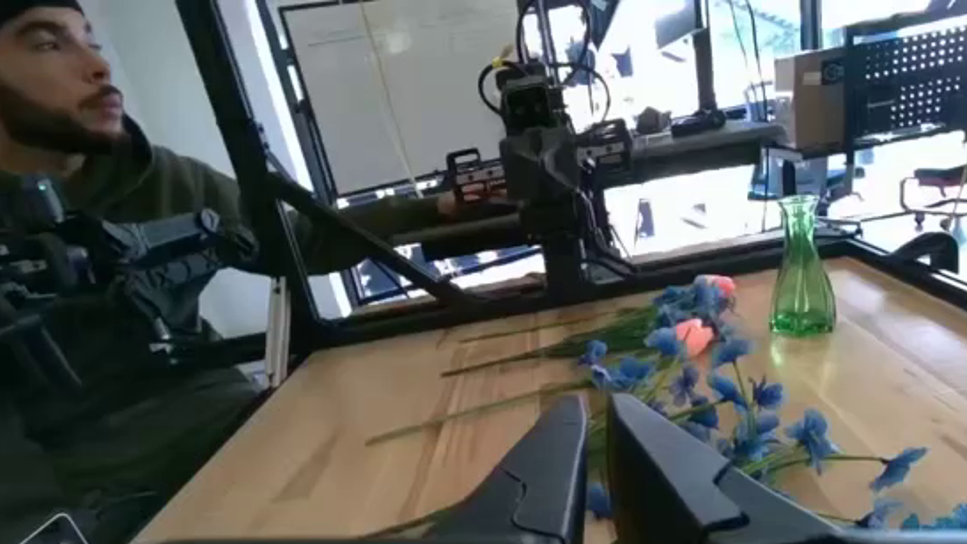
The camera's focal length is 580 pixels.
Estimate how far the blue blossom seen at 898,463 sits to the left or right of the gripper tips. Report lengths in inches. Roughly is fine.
Right: 8 in.
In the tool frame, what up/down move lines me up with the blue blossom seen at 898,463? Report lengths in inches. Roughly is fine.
Down: 6 in.
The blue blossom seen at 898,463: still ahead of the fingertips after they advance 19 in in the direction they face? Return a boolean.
False
